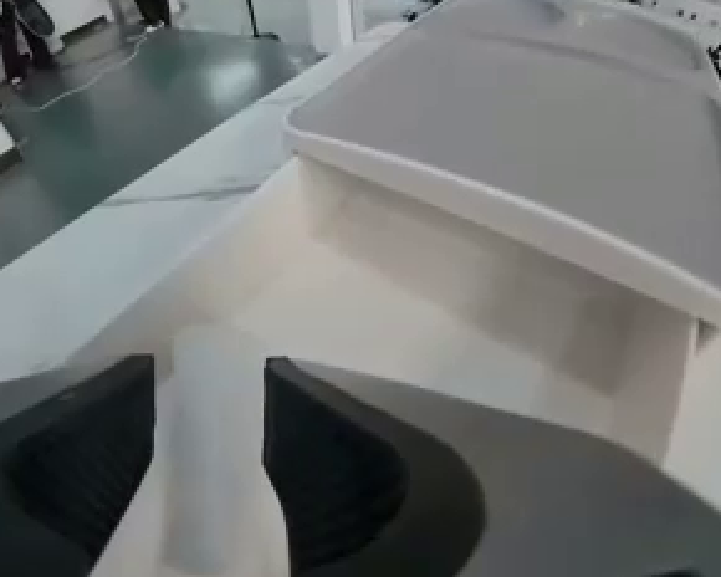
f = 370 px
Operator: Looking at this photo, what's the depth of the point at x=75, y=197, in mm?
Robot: 1352 mm
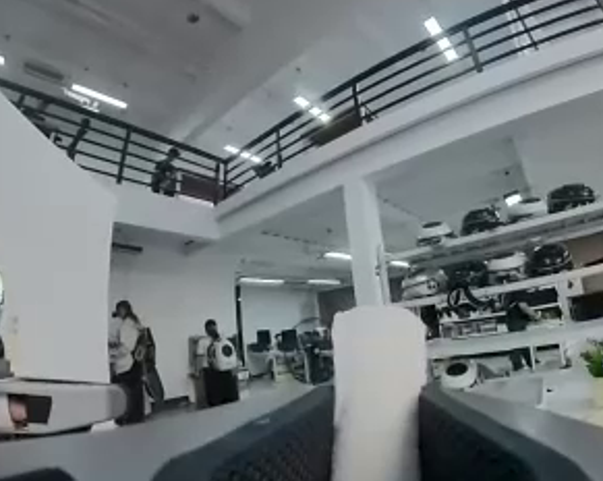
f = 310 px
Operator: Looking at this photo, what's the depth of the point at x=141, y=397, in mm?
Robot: 3624 mm
